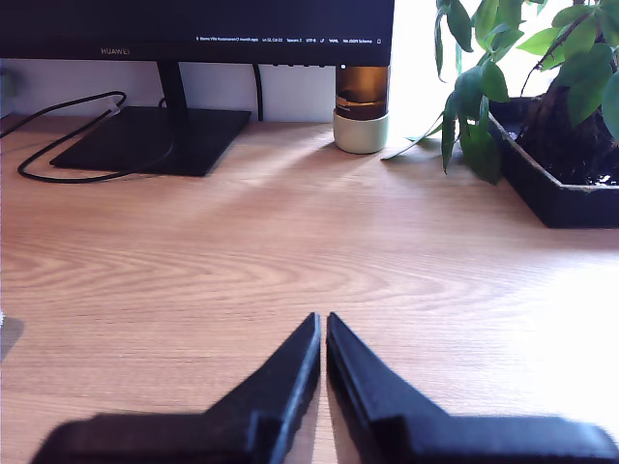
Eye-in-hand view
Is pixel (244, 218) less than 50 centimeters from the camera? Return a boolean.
True
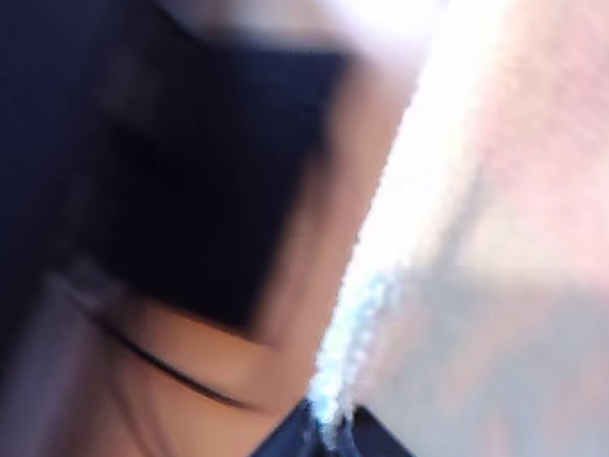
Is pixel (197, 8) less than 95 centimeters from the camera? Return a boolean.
True
